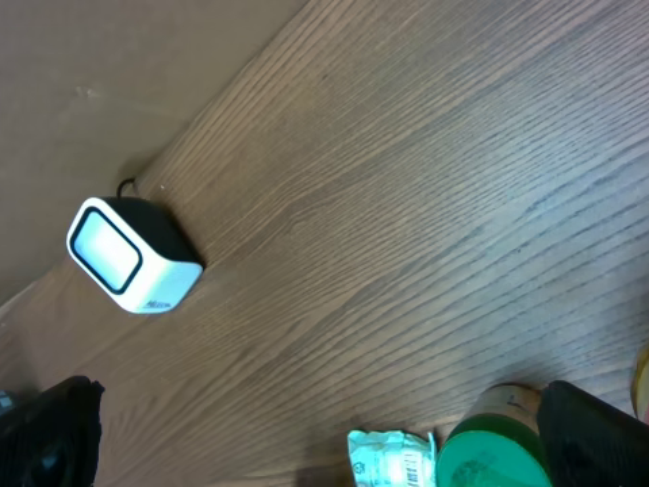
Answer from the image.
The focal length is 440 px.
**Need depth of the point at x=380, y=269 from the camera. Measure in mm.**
366 millimeters.

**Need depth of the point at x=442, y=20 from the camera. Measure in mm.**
328 millimeters.

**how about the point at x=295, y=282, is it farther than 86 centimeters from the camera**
No.

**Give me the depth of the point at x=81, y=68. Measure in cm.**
36.9 centimeters.

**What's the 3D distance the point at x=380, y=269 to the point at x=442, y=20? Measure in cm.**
19.9 centimeters.

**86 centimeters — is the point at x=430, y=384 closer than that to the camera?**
Yes.

